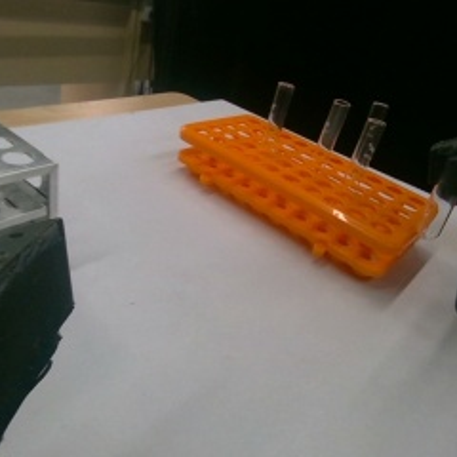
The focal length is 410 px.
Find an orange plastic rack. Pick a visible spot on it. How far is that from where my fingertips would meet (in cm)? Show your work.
Where the fingertips would meet: at (257, 235), depth ≈ 11.2 cm
Orange plastic rack: at (337, 204), depth ≈ 35.4 cm
Forward = object depth − fingertip depth = 35.4 − 11.2 = 24.2 cm
Right of the fingertips ≈ 9.1 cm
Down from the fingertips ≈ -2.2 cm
Total distance = √(forward² + right² + down²) = √(24.2² + 9.1² + (-2.2)²) = 25.9 cm
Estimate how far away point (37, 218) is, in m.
0.264
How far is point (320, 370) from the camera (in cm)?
25.9
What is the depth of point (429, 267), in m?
0.387
